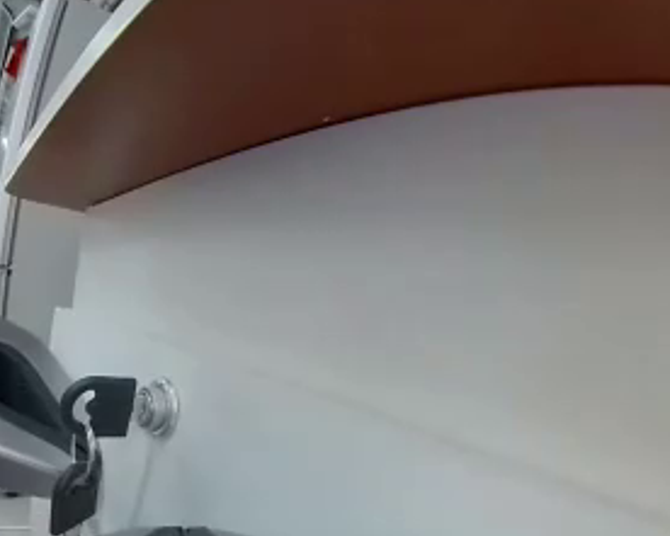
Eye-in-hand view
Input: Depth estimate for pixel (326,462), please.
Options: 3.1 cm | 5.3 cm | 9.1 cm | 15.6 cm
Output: 9.1 cm
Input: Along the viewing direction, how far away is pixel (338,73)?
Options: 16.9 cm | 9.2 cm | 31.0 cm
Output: 9.2 cm
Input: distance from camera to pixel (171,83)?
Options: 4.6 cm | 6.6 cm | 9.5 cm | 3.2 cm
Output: 9.5 cm
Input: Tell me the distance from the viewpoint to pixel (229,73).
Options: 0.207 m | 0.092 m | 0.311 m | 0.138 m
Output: 0.092 m
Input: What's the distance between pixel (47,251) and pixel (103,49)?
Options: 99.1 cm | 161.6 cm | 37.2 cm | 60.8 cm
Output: 99.1 cm
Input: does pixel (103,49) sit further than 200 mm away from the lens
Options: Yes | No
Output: No
